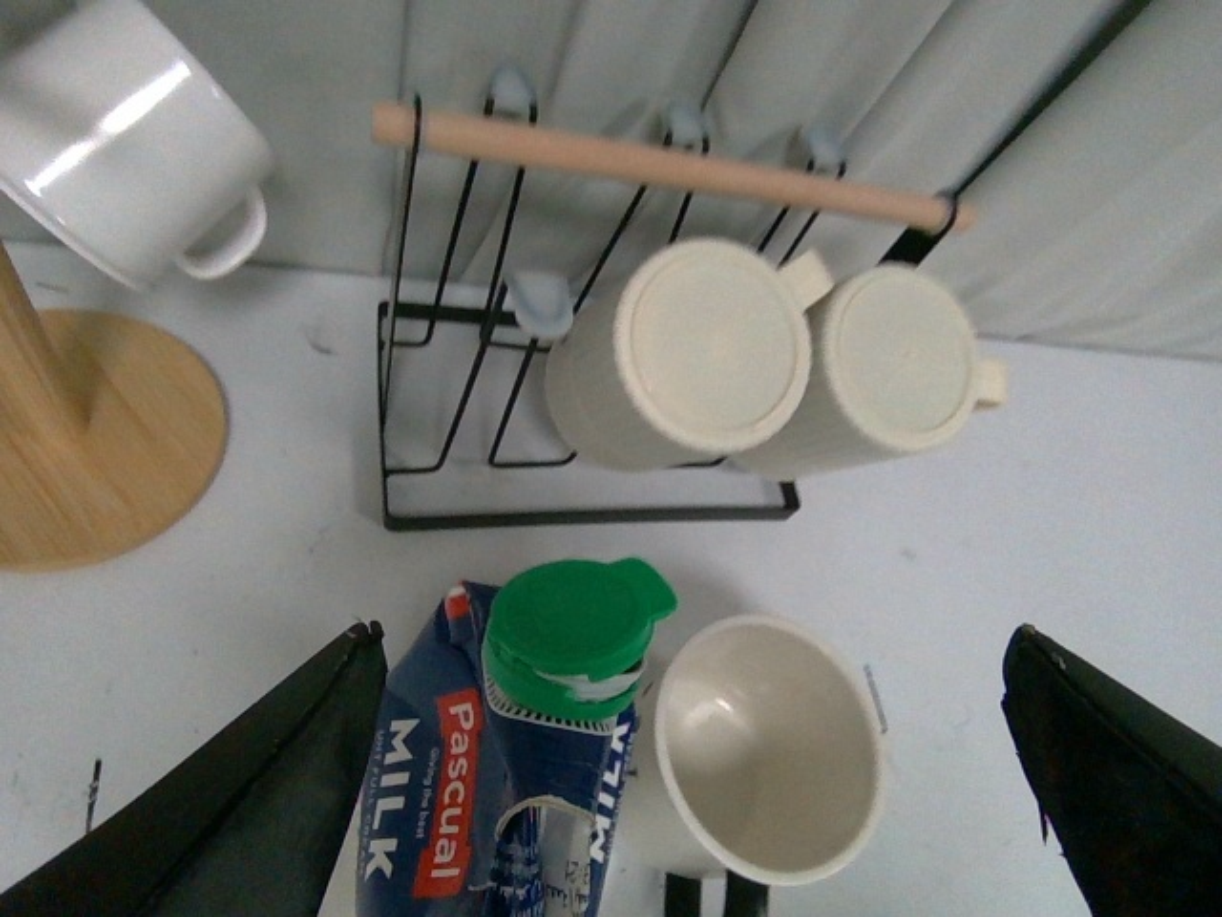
Width-wise, the green cap comes in at 2.9 cm.
